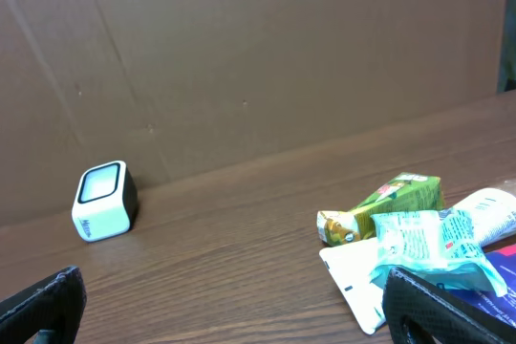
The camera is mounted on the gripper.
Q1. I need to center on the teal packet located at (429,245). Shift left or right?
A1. Right

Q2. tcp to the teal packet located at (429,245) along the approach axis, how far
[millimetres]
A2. About 114 millimetres

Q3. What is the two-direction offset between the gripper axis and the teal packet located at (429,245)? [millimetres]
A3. Right: 145 millimetres; down: 74 millimetres

